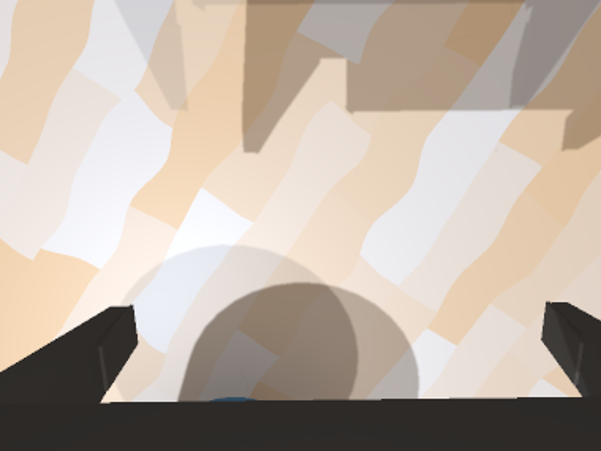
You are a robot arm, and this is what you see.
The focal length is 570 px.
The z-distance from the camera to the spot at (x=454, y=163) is 20.3 centimeters.
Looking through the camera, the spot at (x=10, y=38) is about 19.7 centimeters away.
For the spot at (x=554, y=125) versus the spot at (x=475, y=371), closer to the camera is the spot at (x=554, y=125).
